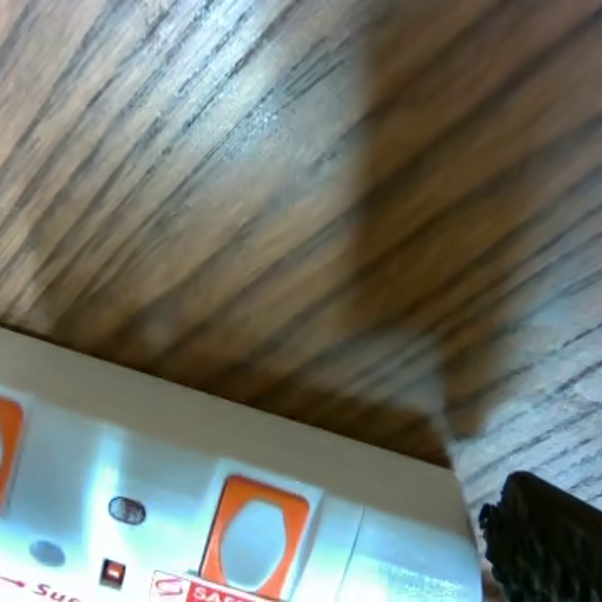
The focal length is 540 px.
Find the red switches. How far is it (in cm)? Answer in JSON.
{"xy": [251, 534], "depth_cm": 9.6}
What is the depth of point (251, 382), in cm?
11.0
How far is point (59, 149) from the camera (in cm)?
9.7
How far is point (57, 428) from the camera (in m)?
0.10
